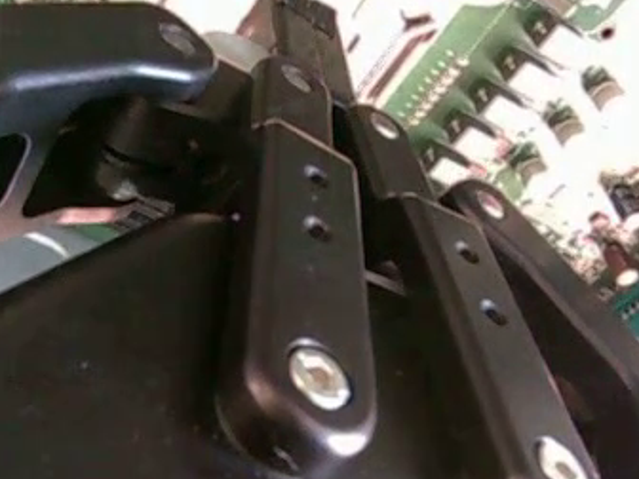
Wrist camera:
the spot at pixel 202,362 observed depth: 6.8 cm
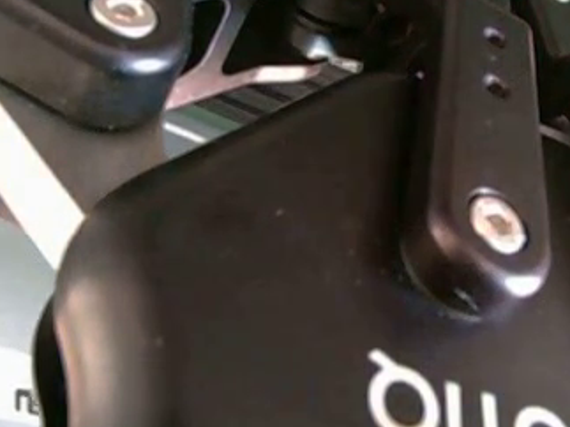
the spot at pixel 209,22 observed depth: 9.4 cm
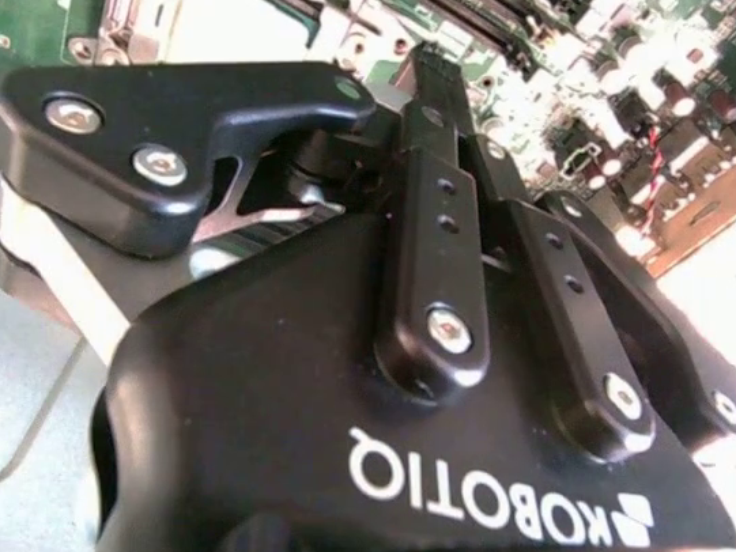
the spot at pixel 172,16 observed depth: 16.8 cm
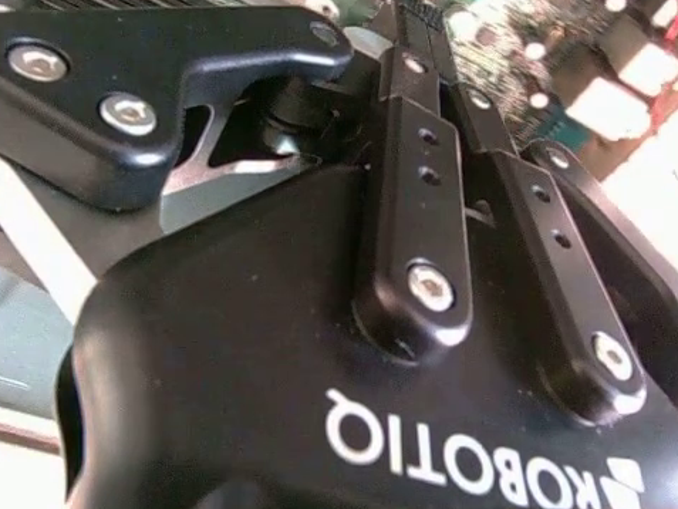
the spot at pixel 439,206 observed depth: 7.8 cm
